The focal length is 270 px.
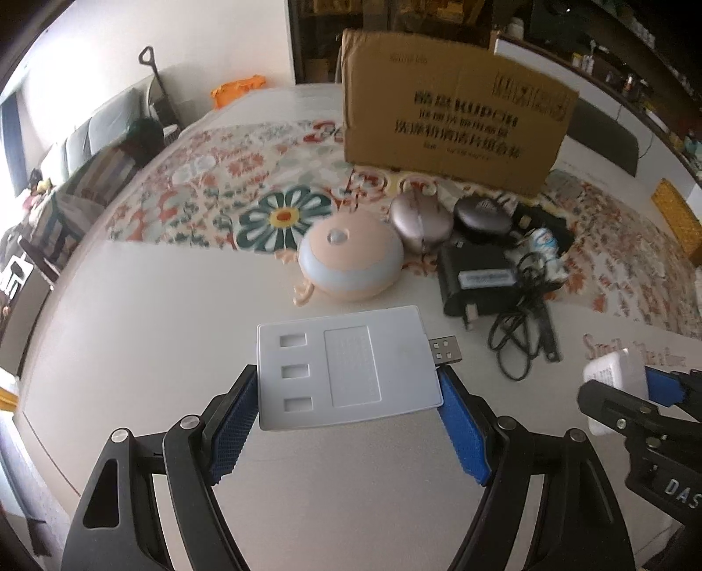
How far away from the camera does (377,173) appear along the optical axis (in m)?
0.266

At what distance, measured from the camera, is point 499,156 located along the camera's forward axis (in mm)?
217

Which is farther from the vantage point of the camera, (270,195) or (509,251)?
(270,195)

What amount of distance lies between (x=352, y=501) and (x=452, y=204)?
0.255 meters

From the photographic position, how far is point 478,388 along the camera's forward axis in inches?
5.81

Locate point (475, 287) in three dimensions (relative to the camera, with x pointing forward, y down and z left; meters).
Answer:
(0.151, -0.007, -0.078)

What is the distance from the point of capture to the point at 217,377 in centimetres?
15.5

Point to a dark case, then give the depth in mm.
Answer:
(483, 215), 192 mm

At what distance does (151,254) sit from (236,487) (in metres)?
0.226

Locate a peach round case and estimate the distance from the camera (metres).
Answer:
(351, 259), 0.162 metres

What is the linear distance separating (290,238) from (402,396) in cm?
16.1

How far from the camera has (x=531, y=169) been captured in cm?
21.5

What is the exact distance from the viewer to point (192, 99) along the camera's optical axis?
127.0cm

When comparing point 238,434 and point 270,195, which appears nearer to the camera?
point 238,434

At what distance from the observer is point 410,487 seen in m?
0.119

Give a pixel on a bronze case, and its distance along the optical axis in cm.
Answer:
(419, 215), 18.7 cm

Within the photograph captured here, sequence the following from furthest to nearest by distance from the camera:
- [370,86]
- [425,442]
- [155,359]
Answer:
[370,86] > [155,359] > [425,442]

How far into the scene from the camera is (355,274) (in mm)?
161

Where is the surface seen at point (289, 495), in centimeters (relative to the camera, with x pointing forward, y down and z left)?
(11.8, 10.9, 3.2)

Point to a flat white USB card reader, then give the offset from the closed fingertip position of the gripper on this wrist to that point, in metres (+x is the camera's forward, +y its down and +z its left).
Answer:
[345,367], offset (-0.026, -0.007, 0.001)

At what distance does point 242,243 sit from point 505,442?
224mm
